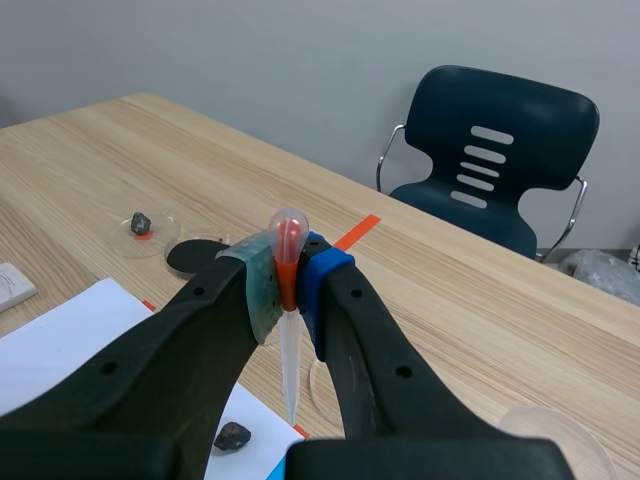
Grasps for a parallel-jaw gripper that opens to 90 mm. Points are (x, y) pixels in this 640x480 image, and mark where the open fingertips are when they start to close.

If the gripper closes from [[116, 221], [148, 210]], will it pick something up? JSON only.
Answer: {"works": false, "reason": "misses"}

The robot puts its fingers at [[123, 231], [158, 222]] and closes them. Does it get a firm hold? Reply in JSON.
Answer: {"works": true}

